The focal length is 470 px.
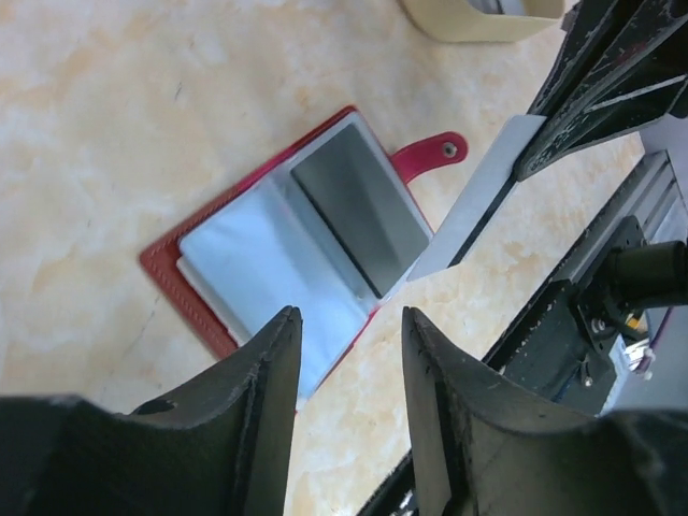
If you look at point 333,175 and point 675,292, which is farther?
point 675,292

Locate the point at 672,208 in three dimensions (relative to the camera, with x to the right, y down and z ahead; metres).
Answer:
(0.461, -0.070, 0.639)

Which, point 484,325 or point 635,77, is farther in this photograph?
point 484,325

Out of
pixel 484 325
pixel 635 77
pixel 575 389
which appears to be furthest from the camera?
pixel 575 389

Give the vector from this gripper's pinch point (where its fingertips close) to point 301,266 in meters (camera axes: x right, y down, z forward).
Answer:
(-0.023, -0.015, 0.083)

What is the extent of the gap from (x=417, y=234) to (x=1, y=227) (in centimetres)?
20.0

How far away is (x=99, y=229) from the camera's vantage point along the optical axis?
188 mm

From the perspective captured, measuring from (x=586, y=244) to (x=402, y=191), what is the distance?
278 millimetres

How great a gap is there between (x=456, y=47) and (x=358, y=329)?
0.252 metres

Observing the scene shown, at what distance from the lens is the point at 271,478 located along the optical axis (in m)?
0.090

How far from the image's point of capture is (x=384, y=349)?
0.895 ft

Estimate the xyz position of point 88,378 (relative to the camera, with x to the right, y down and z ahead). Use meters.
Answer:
(-0.098, 0.046, 0.177)

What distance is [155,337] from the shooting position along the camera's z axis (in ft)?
0.638

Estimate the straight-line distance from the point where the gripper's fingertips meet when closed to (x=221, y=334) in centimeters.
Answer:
8.2

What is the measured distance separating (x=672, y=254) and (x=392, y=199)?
0.311 metres

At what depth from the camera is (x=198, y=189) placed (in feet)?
0.709

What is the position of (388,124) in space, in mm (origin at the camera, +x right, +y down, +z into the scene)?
(29, -88, 305)

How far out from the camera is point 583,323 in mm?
411

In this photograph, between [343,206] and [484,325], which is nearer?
[343,206]

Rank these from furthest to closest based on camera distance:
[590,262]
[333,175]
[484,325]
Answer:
[590,262]
[484,325]
[333,175]

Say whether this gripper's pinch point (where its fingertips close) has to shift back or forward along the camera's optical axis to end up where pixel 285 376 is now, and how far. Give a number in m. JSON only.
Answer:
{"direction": "back", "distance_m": 0.042}

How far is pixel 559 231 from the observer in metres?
0.429

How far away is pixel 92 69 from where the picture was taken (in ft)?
0.641

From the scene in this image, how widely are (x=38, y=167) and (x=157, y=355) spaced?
87 mm

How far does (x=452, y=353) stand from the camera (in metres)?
0.104

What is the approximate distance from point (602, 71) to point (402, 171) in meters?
0.139

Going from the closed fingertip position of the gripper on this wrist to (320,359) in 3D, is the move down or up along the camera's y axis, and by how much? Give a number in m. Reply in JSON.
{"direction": "down", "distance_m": 0.031}
